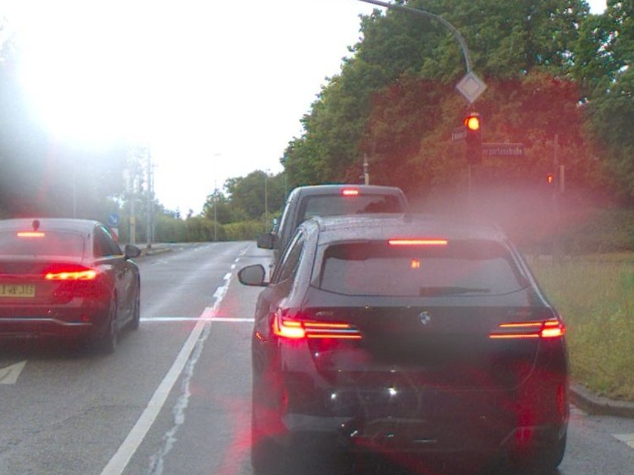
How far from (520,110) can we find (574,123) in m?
2.86

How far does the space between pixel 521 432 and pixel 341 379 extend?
3.37 feet

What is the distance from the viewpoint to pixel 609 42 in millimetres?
56292

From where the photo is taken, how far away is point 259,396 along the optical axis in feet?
24.0

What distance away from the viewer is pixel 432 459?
285 inches

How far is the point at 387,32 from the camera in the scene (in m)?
69.5

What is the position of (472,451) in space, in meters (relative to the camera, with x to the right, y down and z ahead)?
(0.84, 1.09, 7.25)

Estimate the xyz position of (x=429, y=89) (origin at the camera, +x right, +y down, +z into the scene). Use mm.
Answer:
(6264, -7891, 75079)

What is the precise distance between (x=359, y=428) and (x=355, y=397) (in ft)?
0.53

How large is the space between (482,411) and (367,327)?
76cm

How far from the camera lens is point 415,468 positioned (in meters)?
7.36

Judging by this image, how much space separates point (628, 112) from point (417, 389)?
4718 cm

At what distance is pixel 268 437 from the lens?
7.24 m

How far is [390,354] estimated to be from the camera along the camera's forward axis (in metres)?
7.20

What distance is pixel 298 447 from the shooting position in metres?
7.28

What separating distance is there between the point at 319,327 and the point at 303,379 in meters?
0.28

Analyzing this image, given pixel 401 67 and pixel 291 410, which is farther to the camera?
pixel 401 67

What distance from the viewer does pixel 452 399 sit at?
23.8 ft

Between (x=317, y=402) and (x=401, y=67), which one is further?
(x=401, y=67)

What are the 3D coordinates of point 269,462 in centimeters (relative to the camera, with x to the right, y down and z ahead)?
(-26, 116, 732)
